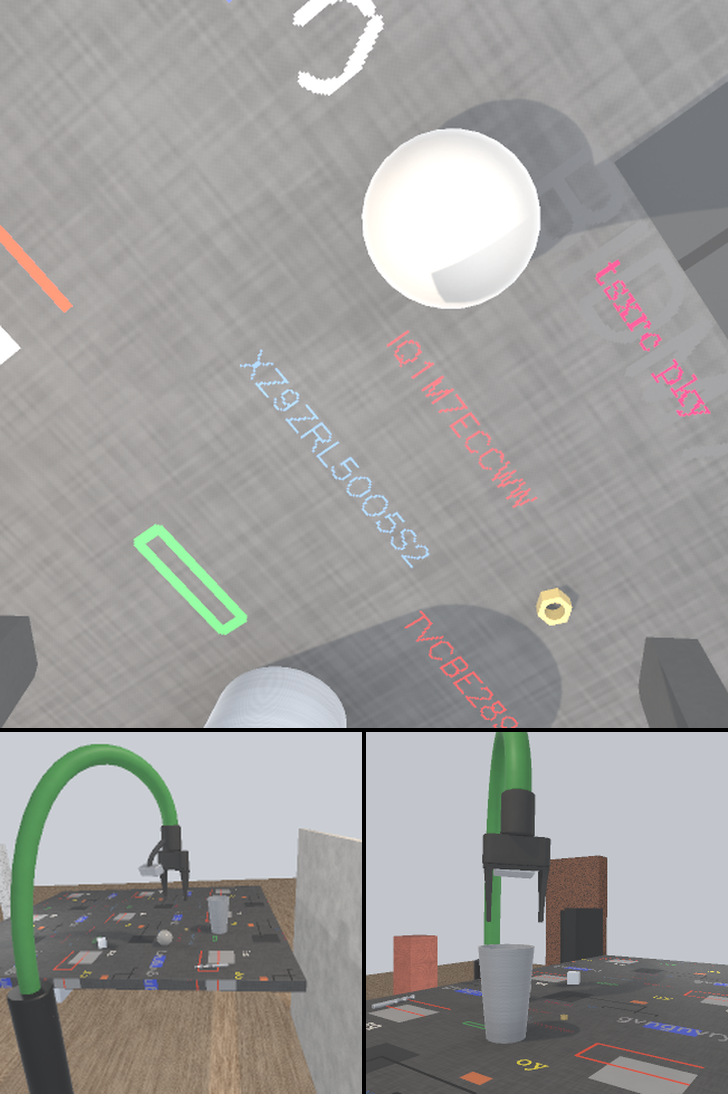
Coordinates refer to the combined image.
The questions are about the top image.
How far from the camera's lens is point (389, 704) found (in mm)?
257

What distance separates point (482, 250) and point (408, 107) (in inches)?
2.12

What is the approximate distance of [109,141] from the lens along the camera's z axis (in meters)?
0.205

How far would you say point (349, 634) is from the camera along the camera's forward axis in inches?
9.82

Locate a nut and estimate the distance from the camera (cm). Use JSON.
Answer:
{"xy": [552, 614], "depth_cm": 23.7}

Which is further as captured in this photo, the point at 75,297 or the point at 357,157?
the point at 75,297

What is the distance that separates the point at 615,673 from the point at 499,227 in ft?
0.542

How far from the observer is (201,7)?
19.2cm

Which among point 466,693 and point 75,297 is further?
point 466,693

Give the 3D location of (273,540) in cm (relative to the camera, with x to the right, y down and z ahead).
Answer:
(-2.8, 5.6, 24.1)

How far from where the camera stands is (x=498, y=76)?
18.9 cm

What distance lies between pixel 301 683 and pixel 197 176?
165 millimetres

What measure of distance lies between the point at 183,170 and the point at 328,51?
0.050 metres

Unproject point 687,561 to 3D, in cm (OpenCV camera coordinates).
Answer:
(10.1, 6.2, 22.8)

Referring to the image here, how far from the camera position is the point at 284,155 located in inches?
7.93

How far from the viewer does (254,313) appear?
21.7 centimetres

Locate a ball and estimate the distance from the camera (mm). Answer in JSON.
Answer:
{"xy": [450, 219], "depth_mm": 160}

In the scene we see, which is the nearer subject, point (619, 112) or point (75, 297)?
point (619, 112)

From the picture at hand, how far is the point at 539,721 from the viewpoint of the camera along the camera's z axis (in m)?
0.254
